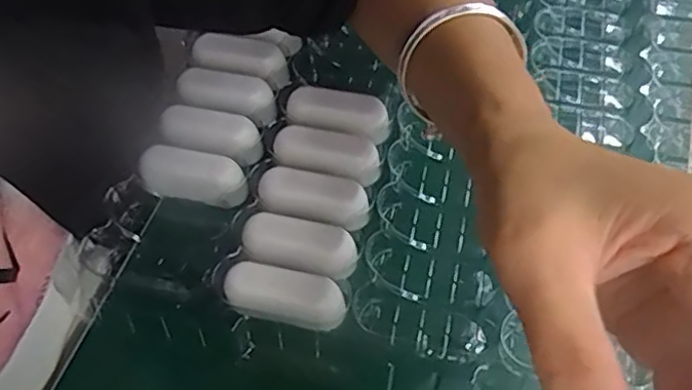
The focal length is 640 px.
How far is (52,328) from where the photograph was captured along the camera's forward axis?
0.369 m

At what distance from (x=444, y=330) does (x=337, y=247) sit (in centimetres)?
7.2

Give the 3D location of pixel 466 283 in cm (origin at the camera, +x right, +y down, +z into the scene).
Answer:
(6.7, 4.9, 35.4)

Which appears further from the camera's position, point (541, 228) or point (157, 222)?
point (157, 222)

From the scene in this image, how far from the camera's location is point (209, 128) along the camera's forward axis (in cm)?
38.4

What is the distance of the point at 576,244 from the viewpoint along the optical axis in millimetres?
170

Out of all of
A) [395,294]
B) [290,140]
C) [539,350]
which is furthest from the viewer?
[290,140]

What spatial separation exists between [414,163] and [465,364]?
0.127 m

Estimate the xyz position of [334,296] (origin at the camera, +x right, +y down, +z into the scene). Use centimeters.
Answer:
(-0.6, 5.3, 33.3)

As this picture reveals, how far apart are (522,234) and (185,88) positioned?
286mm

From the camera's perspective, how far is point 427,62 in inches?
11.11

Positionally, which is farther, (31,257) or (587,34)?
(587,34)

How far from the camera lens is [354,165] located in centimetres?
36.9

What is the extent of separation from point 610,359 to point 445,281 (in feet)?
0.654

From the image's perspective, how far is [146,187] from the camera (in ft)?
1.257

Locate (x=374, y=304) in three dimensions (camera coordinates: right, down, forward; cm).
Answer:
(1.5, 6.0, 34.7)

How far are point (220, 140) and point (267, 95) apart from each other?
0.045 m

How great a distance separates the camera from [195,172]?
0.371 m

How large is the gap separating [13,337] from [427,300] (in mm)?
210

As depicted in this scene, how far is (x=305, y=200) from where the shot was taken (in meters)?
0.356

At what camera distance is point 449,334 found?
340mm

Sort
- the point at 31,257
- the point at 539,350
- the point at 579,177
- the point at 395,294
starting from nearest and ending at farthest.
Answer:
the point at 539,350
the point at 579,177
the point at 31,257
the point at 395,294

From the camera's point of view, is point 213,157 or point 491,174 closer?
point 491,174
